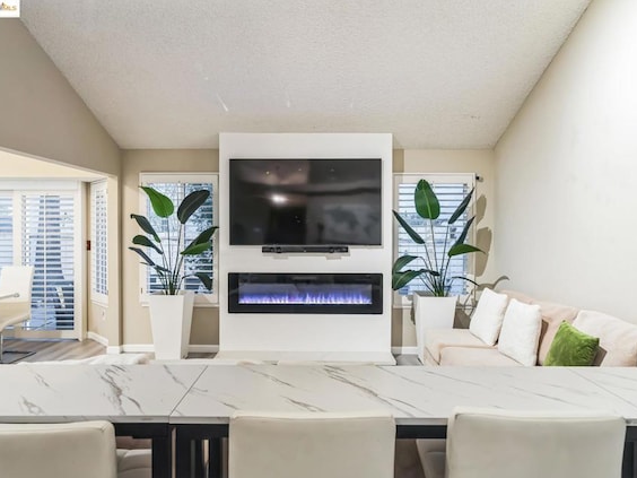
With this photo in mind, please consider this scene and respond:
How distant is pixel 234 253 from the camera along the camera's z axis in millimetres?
4653

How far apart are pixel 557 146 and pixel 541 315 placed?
4.99ft

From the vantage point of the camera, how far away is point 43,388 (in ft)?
4.30

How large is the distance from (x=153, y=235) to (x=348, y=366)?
3656 millimetres

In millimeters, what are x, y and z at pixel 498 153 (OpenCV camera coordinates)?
(2081, -990, 4788)

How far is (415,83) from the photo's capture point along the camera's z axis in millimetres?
3987

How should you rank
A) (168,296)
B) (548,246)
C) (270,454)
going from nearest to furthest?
(270,454) < (548,246) < (168,296)

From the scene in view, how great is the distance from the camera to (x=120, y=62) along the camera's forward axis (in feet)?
12.5

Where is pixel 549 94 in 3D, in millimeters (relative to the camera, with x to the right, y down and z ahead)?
(2095, -1311, 3754)

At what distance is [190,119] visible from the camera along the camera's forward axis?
4514 mm

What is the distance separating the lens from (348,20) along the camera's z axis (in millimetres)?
3378

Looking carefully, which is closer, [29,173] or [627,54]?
[627,54]

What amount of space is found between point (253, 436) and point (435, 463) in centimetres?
71

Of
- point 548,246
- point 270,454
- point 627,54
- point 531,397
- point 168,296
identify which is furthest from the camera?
point 168,296

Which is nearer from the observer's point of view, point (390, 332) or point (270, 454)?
point (270, 454)

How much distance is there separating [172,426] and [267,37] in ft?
10.8

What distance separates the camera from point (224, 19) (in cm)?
339

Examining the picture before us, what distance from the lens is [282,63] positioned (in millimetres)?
3813

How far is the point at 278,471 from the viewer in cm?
102

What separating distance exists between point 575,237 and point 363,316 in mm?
2226

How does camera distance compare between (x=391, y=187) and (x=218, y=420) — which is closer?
(x=218, y=420)

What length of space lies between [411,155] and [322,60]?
5.57 ft

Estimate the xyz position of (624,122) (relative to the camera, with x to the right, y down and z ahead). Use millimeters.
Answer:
(2082, -792, 2812)
